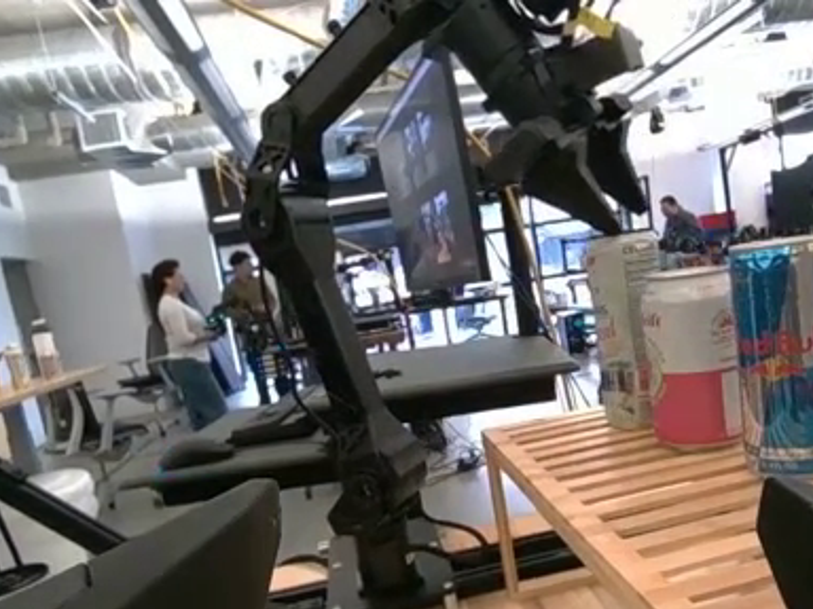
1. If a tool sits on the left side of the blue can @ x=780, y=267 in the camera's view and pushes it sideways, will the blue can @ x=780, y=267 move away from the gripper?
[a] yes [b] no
[a] yes
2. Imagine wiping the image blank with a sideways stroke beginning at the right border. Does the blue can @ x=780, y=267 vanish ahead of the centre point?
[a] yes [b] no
[a] yes
